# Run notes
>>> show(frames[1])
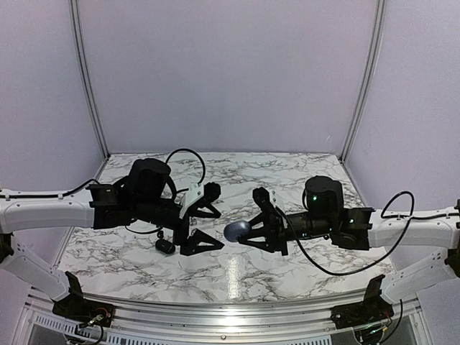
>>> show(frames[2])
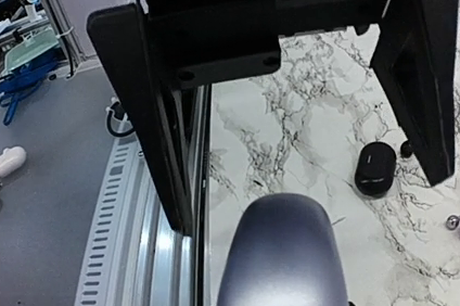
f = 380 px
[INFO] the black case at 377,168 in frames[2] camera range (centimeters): 36.4
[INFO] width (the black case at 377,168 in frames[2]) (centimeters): 3.9
